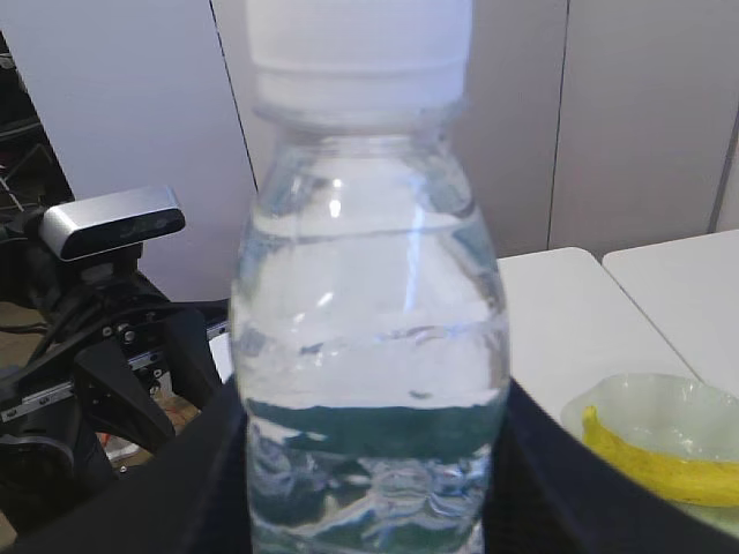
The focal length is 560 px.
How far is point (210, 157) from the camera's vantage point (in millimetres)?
1220

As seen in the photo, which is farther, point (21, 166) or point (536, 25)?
point (21, 166)

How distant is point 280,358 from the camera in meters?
0.08

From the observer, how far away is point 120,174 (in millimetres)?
1177

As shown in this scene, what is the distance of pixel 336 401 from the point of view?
0.07 metres

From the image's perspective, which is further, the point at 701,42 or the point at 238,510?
the point at 701,42

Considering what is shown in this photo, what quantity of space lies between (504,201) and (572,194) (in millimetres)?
153

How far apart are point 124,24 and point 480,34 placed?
65.7cm

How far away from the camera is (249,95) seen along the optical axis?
120.2cm

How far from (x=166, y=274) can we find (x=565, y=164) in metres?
0.94

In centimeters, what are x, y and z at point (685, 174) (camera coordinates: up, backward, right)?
(17.1, -124.2, 68.1)

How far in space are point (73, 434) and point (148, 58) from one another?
813 mm

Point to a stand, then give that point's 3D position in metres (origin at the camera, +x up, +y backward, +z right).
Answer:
(90, 275), at (-0.014, -0.371, -0.183)

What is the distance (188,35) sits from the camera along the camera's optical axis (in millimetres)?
1085

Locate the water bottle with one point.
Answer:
(368, 335)

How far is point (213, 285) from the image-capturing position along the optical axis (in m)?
1.38

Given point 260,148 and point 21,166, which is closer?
point 260,148

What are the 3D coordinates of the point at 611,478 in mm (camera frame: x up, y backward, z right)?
(-29, -75, 31)

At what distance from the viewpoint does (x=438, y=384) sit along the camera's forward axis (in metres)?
0.07
